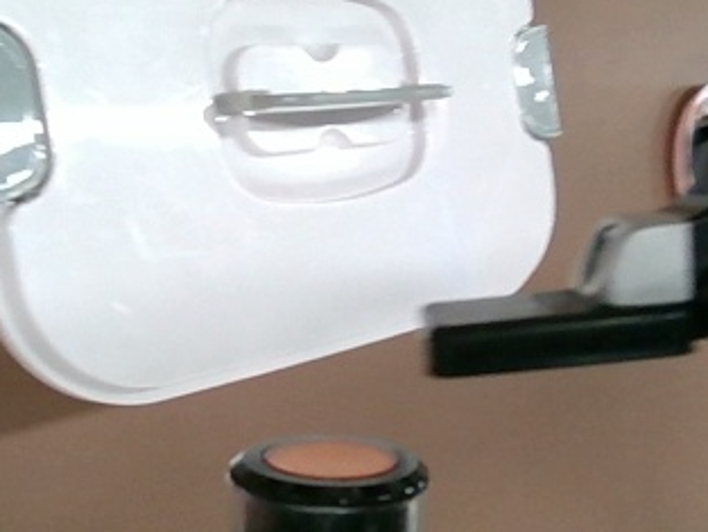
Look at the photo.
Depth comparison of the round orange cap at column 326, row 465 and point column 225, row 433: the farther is point column 225, row 433.
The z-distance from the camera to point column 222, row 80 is 374 millimetres.
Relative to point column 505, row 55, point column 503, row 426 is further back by 228 millimetres.
